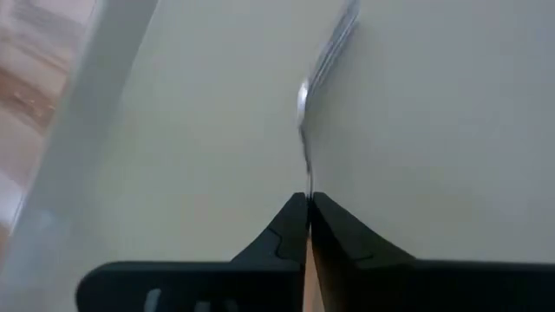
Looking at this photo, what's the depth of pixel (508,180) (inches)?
approx. 3.6 inches

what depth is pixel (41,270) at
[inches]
approx. 7.1 inches

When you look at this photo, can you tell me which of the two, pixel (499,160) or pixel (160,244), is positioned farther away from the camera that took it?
pixel (160,244)

